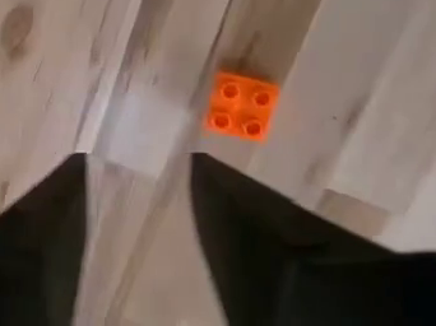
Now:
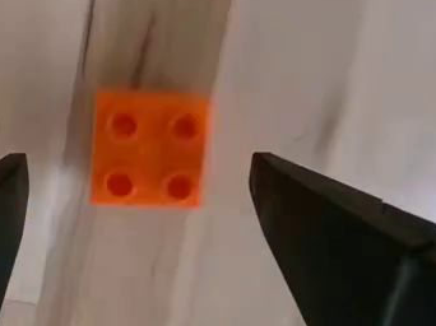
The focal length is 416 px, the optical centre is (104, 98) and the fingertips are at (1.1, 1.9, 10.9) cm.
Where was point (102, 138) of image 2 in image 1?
[217, 95]
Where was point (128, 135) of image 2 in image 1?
[231, 96]
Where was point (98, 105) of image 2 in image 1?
[217, 78]
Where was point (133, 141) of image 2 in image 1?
[233, 100]
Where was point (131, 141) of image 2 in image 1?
[232, 100]
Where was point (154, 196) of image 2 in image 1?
[239, 131]
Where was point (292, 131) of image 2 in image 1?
[329, 113]
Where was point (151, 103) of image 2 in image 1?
[246, 83]
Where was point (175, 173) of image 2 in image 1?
[252, 121]
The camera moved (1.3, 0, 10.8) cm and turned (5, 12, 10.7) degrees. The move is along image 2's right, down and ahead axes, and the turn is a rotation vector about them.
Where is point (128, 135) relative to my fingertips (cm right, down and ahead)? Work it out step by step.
In image 1: (231, 96)
Lens distortion: small
Corrected for the turn = (231, 96) rotated by (-5, -12, -10.7) degrees = (142, 117)
Parallax in y = 117 - 135 = -18 px
Pixels from centre = 117 - 98 = 19 px
Depth = (focal length × move down - pixels from centre × move ahead) / parallax = (416 × 0 - 19 × 10.8) / (-18) = (0 - 205.2) / (-18) = -205.2 / (-18) = 11.4 cm
Right of the camera = (x - centre x) × depth / focal length = (128 - 104) × 11.4 / 416 = 0.7 cm
Down from the camera = (y - centre y) × depth / focal length = (135 - 98) × 11.4 / 416 = 1.0 cm
Offset = (right, down, depth) - fingertips = (0.7, 1.0, 11.4) - (1.1, 1.9, 10.9) = (-0.4, -0.9, 0.5) cm
Would closing now pinch that exact spot? maybe
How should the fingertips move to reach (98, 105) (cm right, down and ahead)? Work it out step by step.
In image 1: (217, 78)
Lens distortion: small
Corrected for the turn = (217, 78) rotated by (-5, -12, -10.7) degrees = (125, 102)
Parallax in x = 125 - 98 = 27 px
Pixels from centre = 125 - 104 = 21 px
Depth = (focal length × move right - pixels from centre × move ahead) / parallax = (416 × 1.3 - 21 × 10.8) / 27 = (540.8 - 226.8) / 27 = 314 / 27 = 11.6 cm
Right of the camera = (x - centre x) × depth / focal length = (98 - 104) × 11.6 / 416 = -0.2 cm
Down from the camera = (y - centre y) × depth / focal length = (105 - 98) × 11.6 / 416 = 0.2 cm
Offset = (right, down, depth) - fingertips = (-0.2, 0.2, 11.6) - (1.1, 1.9, 10.9) = (-1.3, -1.7, 0.7) cm
Would closing now pinch that exact spot? maybe
